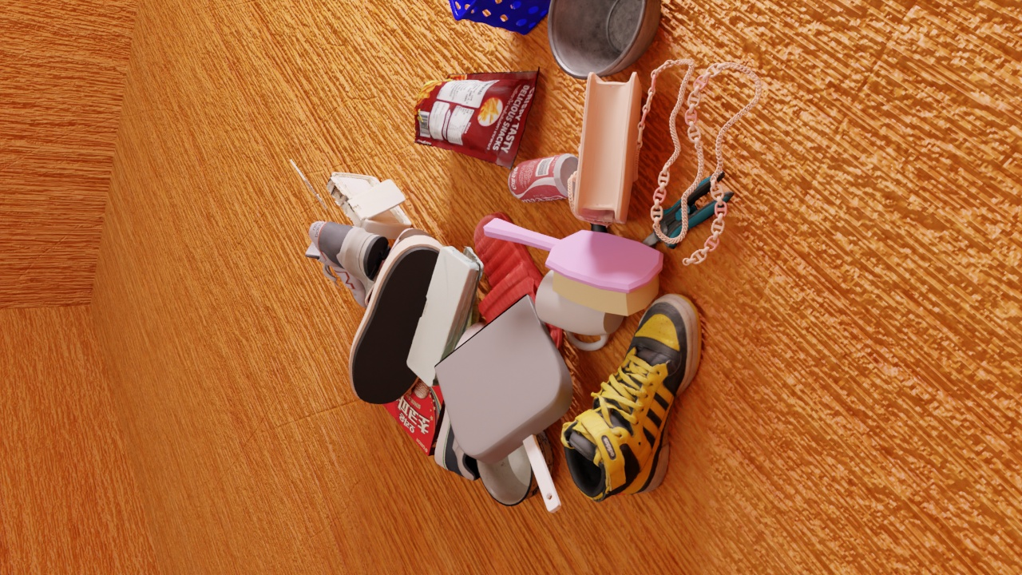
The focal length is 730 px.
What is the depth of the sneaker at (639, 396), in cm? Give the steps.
Edge pixels: (698, 316), (576, 486)
Physical size across the view ≈ 22.5 cm
Size in pixels = √((698 - 576)² + (486 - 316)²) = 209 px
Depth = focal length × physical size / size in pixels = 730 × 22.5 / 209 = 78.6 cm
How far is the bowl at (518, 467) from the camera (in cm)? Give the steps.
Edge pixels: (483, 484), (553, 452)
Physical size across the view ≈ 10.3 cm
Size in pixels = √((553 - 483)² + (484 - 452)²) = 77 px
Depth = focal length × physical size / size in pixels = 730 × 10.3 / 77 = 97.6 cm
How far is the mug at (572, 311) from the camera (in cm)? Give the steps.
Edge pixels: (536, 292), (609, 338)
Physical size across the view ≈ 10.3 cm
Size in pixels = √((609 - 536)² + (338 - 292)²) = 86 px
Depth = focal length × physical size / size in pixels = 730 × 10.3 / 86 = 87.4 cm
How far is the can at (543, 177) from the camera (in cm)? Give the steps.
Edge pixels: (508, 176), (577, 169)
Physical size across the view ≈ 8.7 cm
Size in pixels = √((577 - 508)² + (176 - 169)²) = 69 px
Depth = focal length × physical size / size in pixels = 730 × 8.7 / 69 = 92.0 cm
